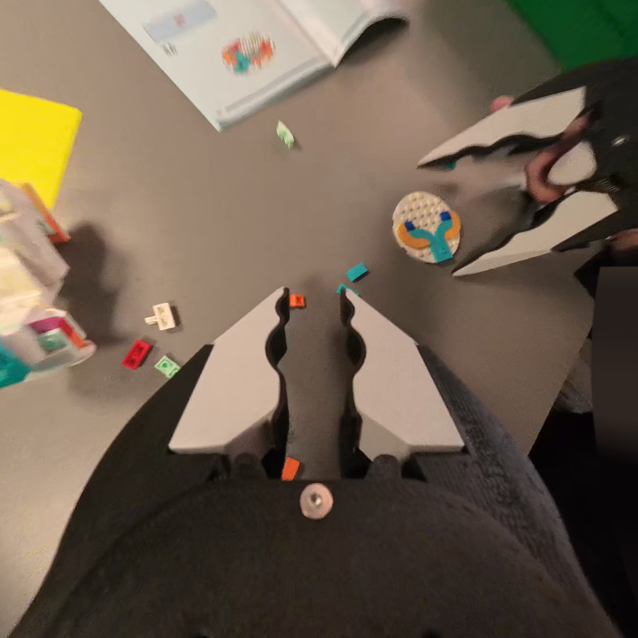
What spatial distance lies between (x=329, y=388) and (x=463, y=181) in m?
0.23

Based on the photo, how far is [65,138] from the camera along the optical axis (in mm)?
173

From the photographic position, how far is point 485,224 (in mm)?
250

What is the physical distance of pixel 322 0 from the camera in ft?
0.74

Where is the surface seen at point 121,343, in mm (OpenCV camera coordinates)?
(-119, 15, 160)

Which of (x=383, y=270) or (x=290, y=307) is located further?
(x=383, y=270)

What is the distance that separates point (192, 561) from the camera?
43mm

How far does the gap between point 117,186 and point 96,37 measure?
11.6 cm

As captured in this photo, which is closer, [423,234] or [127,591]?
[127,591]

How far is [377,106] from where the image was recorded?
0.798 feet

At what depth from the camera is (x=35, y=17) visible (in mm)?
181

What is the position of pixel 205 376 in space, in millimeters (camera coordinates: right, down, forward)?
(-34, 18, 82)

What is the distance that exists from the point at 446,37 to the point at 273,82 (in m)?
0.21

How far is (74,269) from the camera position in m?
0.16

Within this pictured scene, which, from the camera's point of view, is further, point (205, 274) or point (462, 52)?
point (462, 52)

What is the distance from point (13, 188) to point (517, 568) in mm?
220

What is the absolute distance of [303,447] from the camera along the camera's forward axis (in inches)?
6.90

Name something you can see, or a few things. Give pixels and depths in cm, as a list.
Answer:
- blurred white-and-colour built model [31,310]: 12.1 cm
- red plate [136,354]: 15.8 cm
- grey bench [207,214]: 18.7 cm
- peg [161,316]: 16.4 cm
